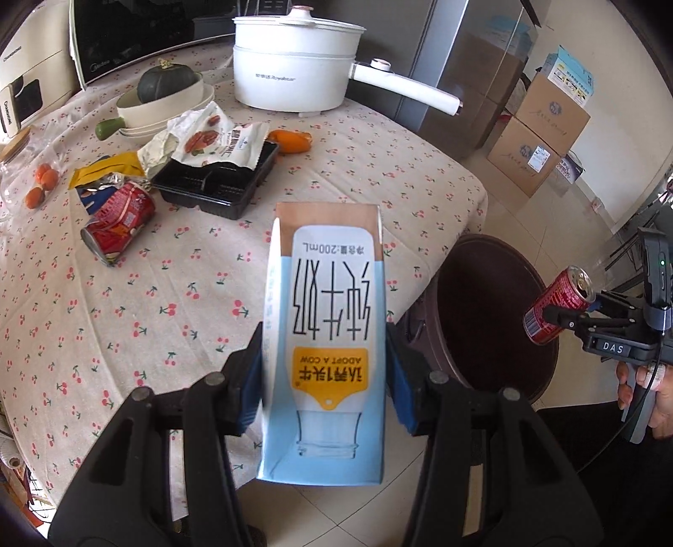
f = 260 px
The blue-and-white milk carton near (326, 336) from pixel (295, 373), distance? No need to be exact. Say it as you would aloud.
Two centimetres
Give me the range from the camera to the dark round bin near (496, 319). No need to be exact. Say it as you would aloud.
Forty-one centimetres
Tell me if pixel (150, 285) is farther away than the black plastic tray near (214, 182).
No
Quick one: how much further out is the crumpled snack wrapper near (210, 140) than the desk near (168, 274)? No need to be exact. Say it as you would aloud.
Four centimetres
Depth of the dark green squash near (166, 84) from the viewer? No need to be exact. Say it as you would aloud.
Twenty-six centimetres
